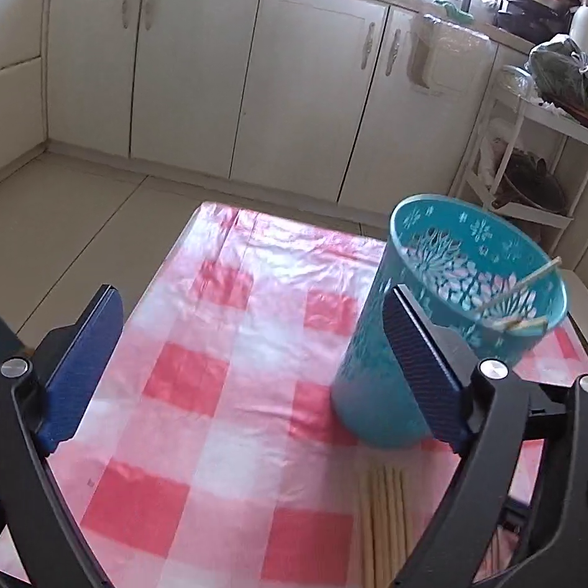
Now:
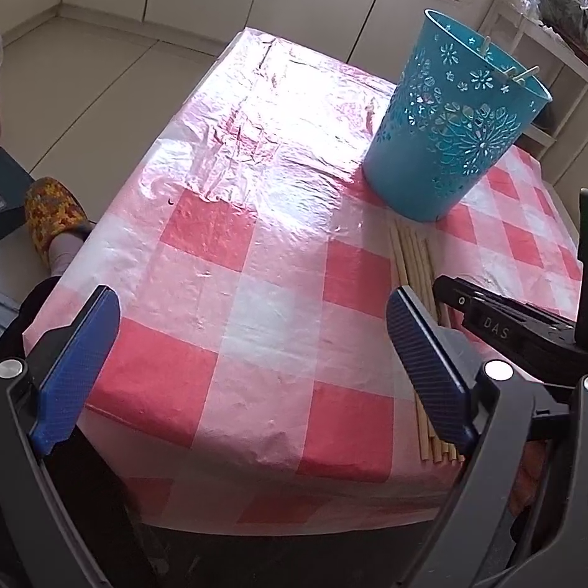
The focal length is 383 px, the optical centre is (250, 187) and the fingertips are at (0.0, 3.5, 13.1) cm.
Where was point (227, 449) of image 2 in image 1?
out of view
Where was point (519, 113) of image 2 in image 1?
[518, 356]
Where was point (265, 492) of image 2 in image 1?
out of view
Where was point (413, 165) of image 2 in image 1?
[388, 404]
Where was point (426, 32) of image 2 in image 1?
[391, 262]
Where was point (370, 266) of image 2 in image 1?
[326, 532]
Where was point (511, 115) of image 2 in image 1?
[507, 362]
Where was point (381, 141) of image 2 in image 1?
[345, 375]
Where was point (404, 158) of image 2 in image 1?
[376, 397]
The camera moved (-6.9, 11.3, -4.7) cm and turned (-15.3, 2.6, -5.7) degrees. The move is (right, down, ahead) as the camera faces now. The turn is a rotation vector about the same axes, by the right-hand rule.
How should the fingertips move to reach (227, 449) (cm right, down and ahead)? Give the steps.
Same point in image 1: out of view, so can't triangulate
Depth ~ 15.4 cm
Right of the camera ~ -1.1 cm
Down from the camera ~ 12.7 cm
From the fingertips = (right, down, depth) - fingertips = (-1.1, 12.7, 15.4) - (0.0, 3.5, 13.1) = (-1.1, 9.2, 2.3) cm
Between the fingers? no
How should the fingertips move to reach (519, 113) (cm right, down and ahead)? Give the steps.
Same point in image 1: (518, 356)
Lens distortion: too large to triangulate
Depth ~ 22.7 cm
Right of the camera ~ 19.7 cm
Down from the camera ~ -5.5 cm
From the fingertips = (right, down, depth) - fingertips = (19.7, -5.5, 22.7) - (0.0, 3.5, 13.1) = (19.7, -9.0, 9.6) cm
Between the fingers? no
